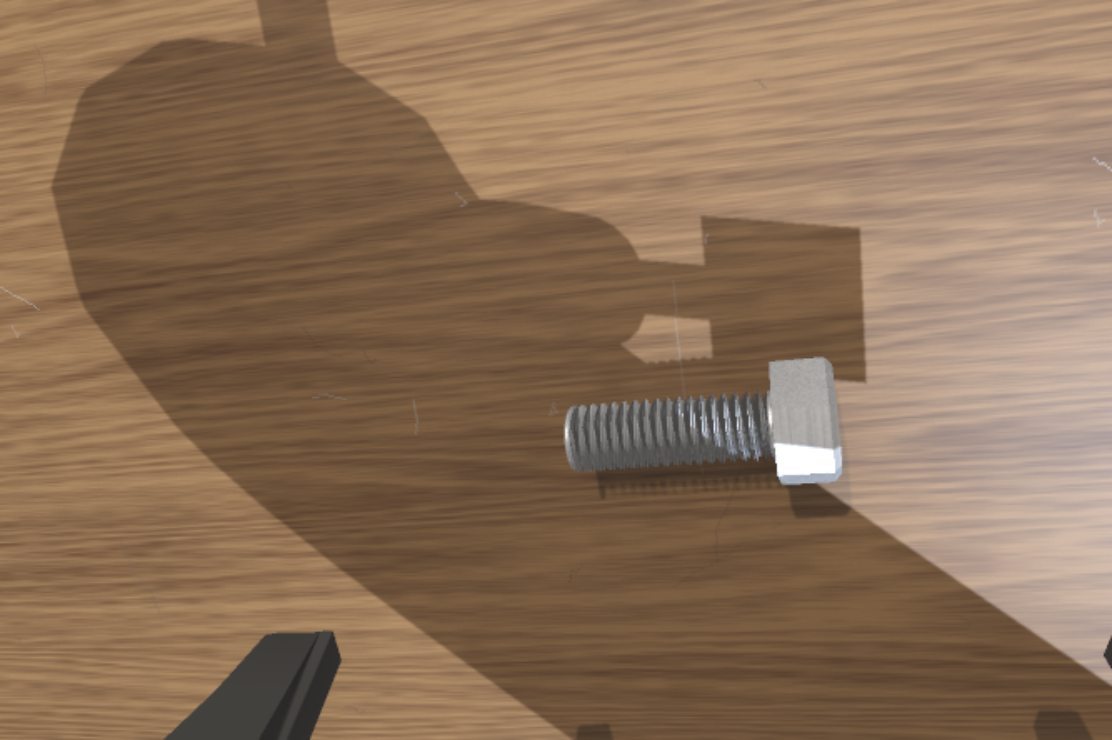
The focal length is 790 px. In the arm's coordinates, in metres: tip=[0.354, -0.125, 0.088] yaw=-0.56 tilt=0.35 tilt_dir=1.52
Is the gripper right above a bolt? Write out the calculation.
Bolt: pixel (721, 427)
Going straight down, the gripper lands at: (753, 451)
Gap right in the picture ≈ -0.007 m
Gap up in the picture ≈ 0.006 m
Picture right, in the arm's axes = (cos(yaw), sin(yaw)) = (cos(-0.56), sin(-0.56)) = (0.847, -0.531)
Picture up, in the arm's axes = (-sin(yaw), cos(yaw)) = (0.531, 0.847)
Move = gap right × picture right + gap up × picture up = -0.007 × (0.847, -0.531) + 0.006 × (0.531, 0.847) = (-0.003, 0.009) m
Goal = tip + move = (0.354, -0.125) + (-0.003, 0.009) = (0.351, -0.116) m
Distance to move = √((-0.003)² + 0.009²) = 0.009 m
Lined up (within 0.02 m)? 0.009 < 0.02, so yes
